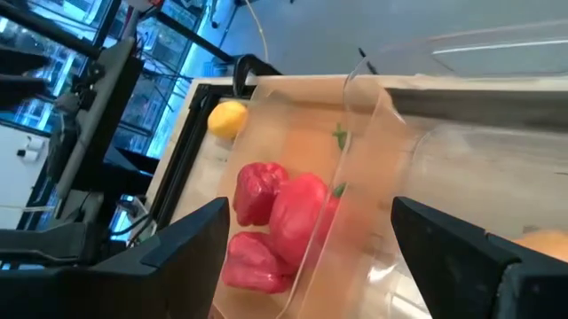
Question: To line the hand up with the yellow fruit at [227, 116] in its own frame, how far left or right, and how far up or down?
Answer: The gripper should go 11.0 centimeters left and 3.8 centimeters down.

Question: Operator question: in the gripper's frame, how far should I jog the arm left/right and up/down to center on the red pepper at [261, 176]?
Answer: The sideways and vertical offset from the gripper's axis to the red pepper at [261, 176] is 4.4 centimeters left and 7.7 centimeters down.

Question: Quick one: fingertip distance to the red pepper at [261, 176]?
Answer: Roughly 22.5 centimeters.

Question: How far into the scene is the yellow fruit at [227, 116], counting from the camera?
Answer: Close to 45.2 centimeters.

